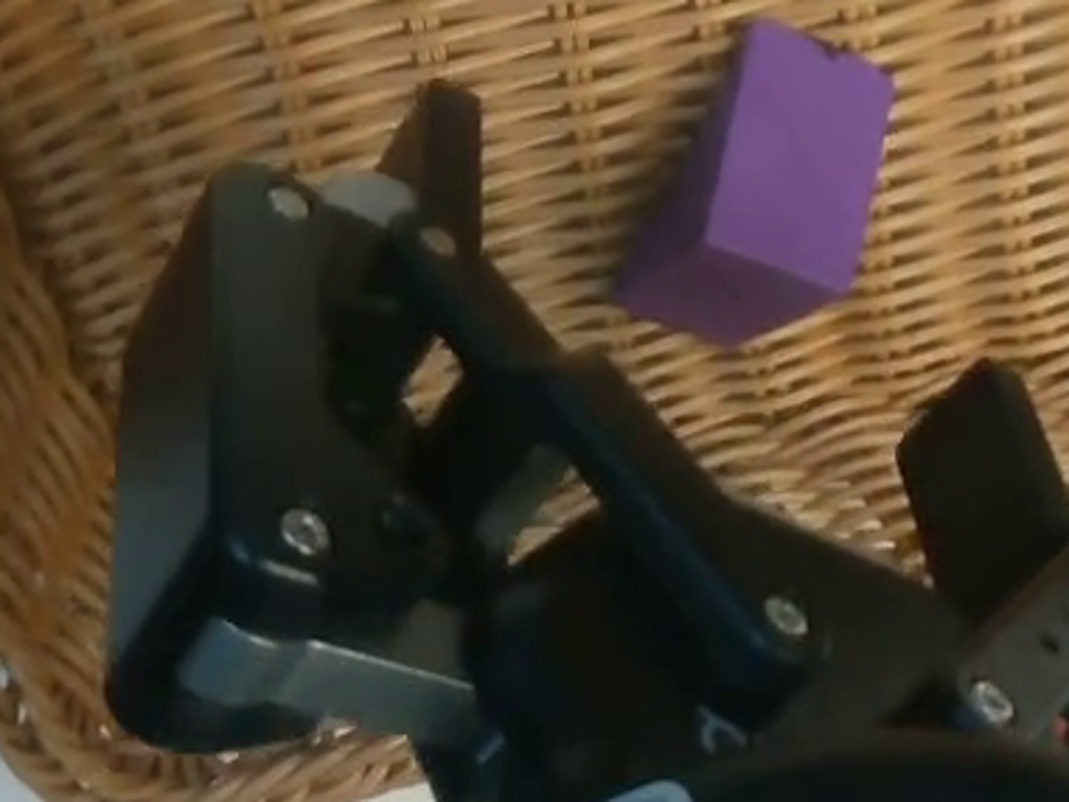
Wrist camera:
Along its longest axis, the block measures 59 millimeters.
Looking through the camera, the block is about 300 millimeters away.
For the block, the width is 35 millimeters.
